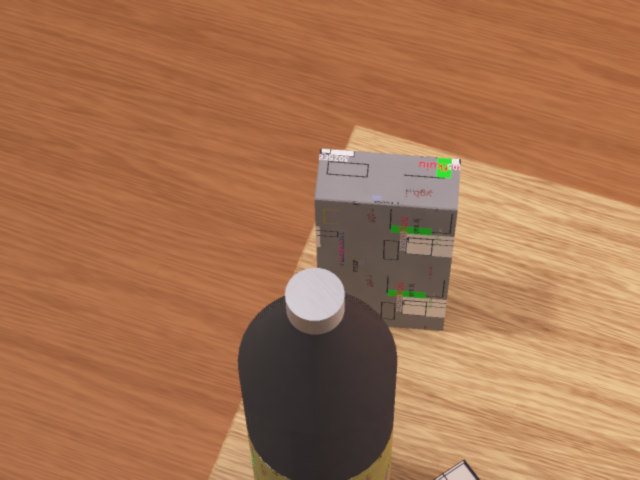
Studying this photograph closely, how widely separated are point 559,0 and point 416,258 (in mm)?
1443

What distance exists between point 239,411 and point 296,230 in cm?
110.8

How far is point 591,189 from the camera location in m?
2.21

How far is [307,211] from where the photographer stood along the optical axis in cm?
219.7

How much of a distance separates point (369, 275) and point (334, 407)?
24.4 cm

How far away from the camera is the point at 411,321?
110.1 cm

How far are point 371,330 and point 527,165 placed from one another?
4.734ft

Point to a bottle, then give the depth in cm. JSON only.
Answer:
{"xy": [318, 384], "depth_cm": 80.3}

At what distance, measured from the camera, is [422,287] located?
1054mm

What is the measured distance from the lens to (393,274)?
1.04 m

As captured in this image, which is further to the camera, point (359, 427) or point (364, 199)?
point (364, 199)

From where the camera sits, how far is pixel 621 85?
229.5cm

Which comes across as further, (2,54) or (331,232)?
(2,54)

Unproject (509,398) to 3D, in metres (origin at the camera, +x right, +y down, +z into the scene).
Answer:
(0.134, 0.112, 1.084)

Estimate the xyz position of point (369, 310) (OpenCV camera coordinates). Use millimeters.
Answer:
(27, 39, 842)

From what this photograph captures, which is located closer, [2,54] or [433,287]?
[433,287]

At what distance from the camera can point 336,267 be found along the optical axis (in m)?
1.04

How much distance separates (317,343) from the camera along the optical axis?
788 millimetres
